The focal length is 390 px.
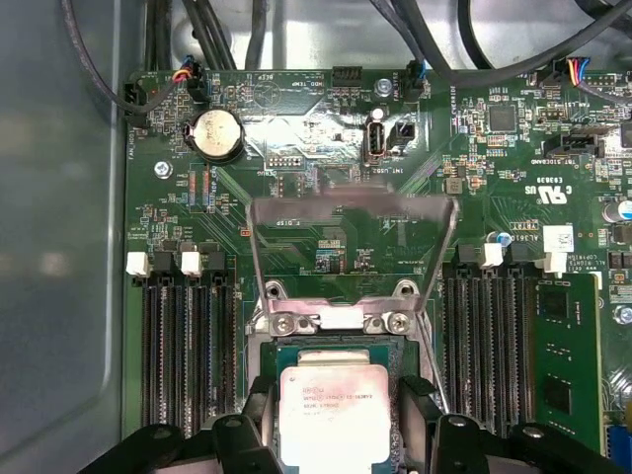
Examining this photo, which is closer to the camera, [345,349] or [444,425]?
[444,425]

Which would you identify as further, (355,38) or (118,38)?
(355,38)

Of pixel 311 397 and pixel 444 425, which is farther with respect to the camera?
pixel 311 397

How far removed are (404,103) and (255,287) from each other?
10.2 centimetres

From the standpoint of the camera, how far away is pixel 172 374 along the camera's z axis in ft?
0.522

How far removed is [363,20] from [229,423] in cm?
18.1

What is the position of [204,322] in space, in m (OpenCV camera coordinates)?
(-0.045, 0.033, 0.161)

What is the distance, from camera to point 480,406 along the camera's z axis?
6.28 inches

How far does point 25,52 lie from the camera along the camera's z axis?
112mm

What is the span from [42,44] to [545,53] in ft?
0.609

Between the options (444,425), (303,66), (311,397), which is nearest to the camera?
(444,425)

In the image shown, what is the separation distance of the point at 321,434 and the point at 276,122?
129mm

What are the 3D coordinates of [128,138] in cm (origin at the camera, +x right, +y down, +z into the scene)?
(-7.9, -4.4, 16.7)

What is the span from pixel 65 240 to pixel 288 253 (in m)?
0.081

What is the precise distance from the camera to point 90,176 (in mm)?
145

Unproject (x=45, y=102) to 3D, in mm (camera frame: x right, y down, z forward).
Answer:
(-83, -43, 121)

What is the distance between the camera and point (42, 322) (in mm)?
118

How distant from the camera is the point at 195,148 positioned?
0.162 meters

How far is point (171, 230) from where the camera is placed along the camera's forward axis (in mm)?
165

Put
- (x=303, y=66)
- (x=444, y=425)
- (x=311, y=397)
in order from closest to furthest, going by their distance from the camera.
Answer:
1. (x=444, y=425)
2. (x=311, y=397)
3. (x=303, y=66)

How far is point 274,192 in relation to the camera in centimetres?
16.6

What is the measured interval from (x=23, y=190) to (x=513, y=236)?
17.8cm

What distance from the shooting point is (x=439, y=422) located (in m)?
0.109
